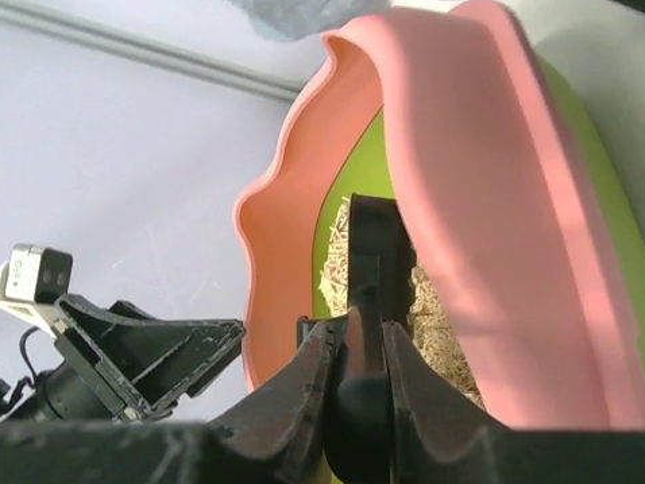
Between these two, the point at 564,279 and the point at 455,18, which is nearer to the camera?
the point at 564,279

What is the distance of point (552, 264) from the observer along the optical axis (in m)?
0.192

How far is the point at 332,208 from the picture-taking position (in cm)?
46.1

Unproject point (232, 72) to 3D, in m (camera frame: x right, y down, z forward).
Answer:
(-0.143, -0.274, 0.880)

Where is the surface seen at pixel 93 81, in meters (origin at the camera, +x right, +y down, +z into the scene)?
(-0.335, -0.235, 0.813)

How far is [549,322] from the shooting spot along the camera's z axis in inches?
7.07

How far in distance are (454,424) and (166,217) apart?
2.571 ft

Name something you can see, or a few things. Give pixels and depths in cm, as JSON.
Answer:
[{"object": "small black slotted scoop", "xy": [370, 256], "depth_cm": 19.9}]

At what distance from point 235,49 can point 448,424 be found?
83.2 centimetres

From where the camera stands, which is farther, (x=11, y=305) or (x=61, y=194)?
(x=61, y=194)

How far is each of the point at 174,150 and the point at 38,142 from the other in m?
0.182

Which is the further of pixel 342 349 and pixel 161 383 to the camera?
pixel 161 383

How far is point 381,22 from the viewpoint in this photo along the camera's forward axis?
0.252 meters

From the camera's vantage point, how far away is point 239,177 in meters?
0.874

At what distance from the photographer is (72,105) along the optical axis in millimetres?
796

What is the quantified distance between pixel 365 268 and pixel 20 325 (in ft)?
2.195

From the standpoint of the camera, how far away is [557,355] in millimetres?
174

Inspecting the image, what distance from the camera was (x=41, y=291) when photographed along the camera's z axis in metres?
0.387
